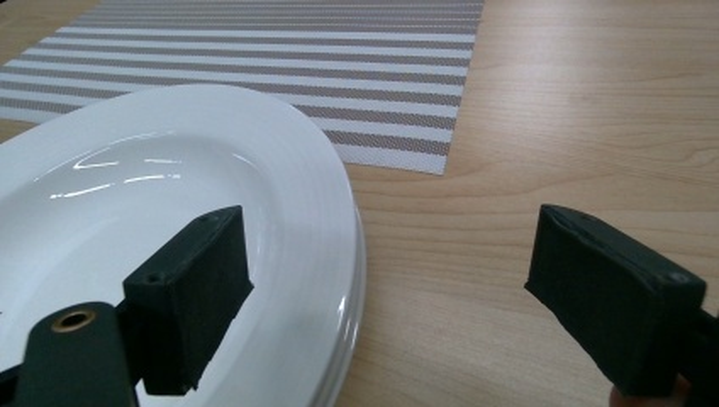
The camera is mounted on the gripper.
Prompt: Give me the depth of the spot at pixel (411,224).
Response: about 0.186 m

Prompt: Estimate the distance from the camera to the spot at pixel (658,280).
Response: about 0.060 m

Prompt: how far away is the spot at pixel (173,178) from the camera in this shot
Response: about 0.186 m

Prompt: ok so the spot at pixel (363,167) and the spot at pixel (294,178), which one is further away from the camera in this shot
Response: the spot at pixel (363,167)

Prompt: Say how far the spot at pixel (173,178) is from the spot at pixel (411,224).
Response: about 0.122 m

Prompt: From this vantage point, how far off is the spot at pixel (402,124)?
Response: about 0.232 m

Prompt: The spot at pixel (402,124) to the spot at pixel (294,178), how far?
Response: about 0.108 m

